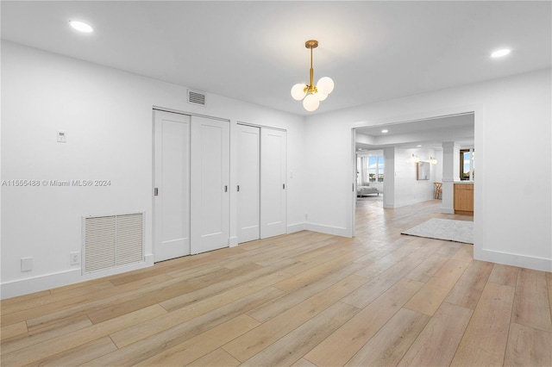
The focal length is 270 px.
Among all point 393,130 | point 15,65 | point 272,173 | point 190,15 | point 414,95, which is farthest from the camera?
point 393,130

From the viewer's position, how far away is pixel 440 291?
282cm

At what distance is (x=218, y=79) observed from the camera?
3795 mm

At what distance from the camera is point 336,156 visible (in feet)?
18.0

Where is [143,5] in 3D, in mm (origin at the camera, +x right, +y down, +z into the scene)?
(-1057, -1423, 2160)

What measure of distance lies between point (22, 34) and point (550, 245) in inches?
250

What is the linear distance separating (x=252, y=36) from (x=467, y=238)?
17.1 feet

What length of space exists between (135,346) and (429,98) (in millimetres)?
4893

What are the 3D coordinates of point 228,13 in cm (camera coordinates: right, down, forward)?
(-40, -142, 226)

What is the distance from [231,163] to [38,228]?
2.67 metres

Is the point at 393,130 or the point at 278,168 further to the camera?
the point at 393,130

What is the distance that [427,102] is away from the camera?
4.34 m

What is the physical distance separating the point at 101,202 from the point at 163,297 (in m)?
1.47

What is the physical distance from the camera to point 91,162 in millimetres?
3223

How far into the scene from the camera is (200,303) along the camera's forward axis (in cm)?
256

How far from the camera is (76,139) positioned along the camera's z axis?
10.2 ft

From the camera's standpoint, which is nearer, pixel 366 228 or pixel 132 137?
pixel 132 137

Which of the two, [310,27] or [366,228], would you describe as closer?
[310,27]

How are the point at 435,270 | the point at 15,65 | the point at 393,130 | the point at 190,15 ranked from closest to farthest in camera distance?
the point at 190,15 → the point at 15,65 → the point at 435,270 → the point at 393,130

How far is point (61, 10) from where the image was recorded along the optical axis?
2.23m

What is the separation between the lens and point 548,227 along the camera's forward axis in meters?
3.41

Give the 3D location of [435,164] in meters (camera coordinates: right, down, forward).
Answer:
(8.40, -1.02, 14.20)

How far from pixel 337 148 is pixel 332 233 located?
1.74 m
